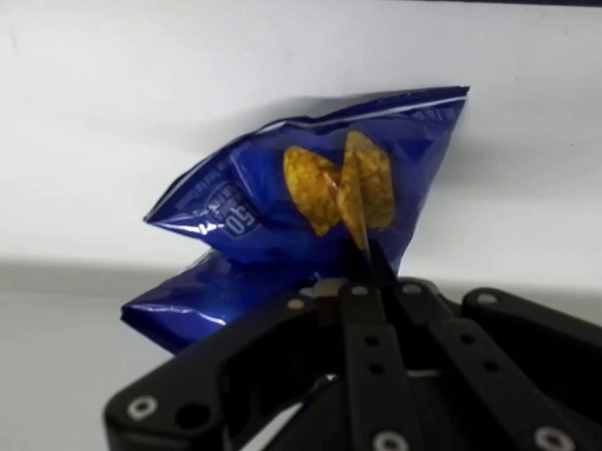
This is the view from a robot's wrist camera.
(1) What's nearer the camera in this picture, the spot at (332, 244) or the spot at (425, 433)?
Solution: That would be the spot at (425, 433).
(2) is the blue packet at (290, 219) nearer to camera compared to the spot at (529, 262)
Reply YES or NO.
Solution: YES
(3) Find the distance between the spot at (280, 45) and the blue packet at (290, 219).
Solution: It's about 7.6 cm.
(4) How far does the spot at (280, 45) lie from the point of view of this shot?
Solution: Close to 18.4 cm.
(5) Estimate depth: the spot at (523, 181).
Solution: Maybe 26.1 cm.
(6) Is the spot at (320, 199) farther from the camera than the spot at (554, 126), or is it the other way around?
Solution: The spot at (554, 126) sits farther back.
